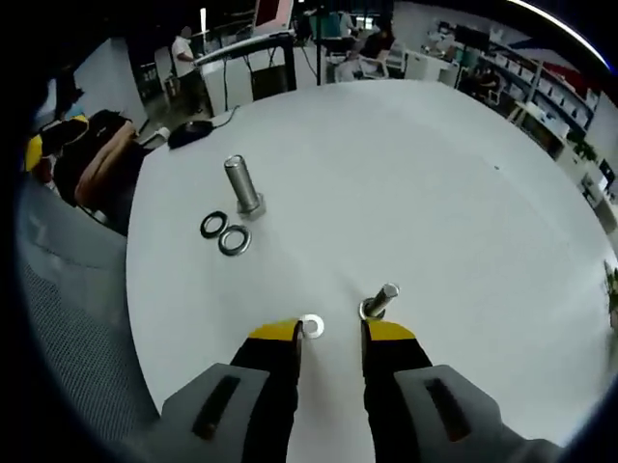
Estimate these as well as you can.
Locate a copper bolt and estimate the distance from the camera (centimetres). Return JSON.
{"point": null, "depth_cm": null}
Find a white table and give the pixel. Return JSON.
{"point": [406, 174]}
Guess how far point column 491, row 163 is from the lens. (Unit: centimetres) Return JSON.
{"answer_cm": 27.6}
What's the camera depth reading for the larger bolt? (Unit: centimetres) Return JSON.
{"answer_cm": 17.5}
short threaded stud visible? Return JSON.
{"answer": true}
